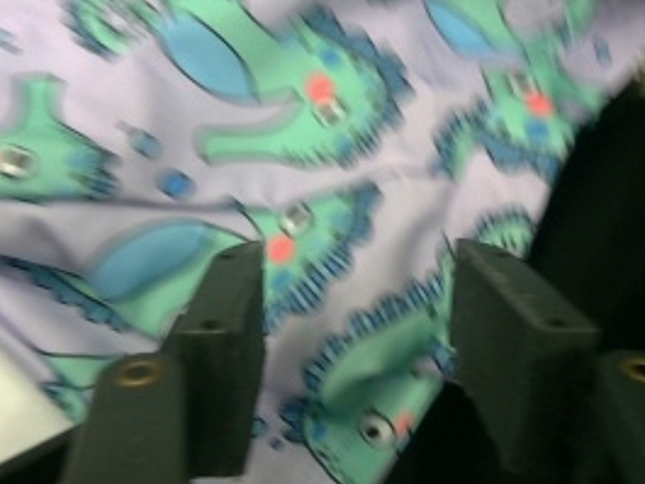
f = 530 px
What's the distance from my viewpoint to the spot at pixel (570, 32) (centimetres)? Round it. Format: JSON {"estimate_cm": 18}
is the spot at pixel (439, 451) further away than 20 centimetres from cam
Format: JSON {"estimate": false}
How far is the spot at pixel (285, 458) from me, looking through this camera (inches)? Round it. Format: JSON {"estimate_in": 5}
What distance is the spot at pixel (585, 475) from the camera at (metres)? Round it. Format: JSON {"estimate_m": 0.07}
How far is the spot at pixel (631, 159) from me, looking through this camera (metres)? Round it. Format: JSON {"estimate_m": 0.18}
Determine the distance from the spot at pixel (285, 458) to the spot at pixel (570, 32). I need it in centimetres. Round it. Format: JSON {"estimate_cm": 16}
